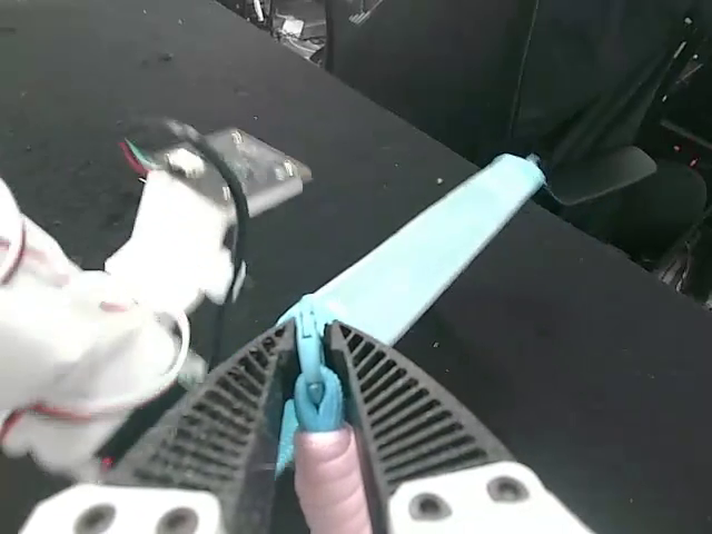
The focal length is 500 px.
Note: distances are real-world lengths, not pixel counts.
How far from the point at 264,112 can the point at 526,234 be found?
0.867 feet

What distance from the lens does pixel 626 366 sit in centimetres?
33.8

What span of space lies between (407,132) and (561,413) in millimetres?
301

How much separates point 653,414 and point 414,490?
0.306 metres

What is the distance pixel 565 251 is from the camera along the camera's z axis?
1.353 feet

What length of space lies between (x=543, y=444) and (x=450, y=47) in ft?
1.474

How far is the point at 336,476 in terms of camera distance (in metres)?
0.125

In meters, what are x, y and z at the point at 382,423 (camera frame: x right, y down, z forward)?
(0.006, 0.031, 0.095)

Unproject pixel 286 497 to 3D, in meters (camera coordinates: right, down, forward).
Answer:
(-0.031, 0.116, 0.248)

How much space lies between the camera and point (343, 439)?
124 mm

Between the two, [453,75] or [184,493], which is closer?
[184,493]

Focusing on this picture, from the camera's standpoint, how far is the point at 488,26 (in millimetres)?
537

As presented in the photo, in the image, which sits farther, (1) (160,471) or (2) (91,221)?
(2) (91,221)

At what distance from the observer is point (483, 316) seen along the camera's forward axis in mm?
348

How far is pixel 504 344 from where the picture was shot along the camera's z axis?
334mm

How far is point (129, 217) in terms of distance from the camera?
35.4 cm

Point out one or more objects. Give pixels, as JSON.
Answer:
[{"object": "pouch", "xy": [433, 250]}]

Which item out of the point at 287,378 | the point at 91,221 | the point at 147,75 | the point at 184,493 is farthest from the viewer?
the point at 147,75
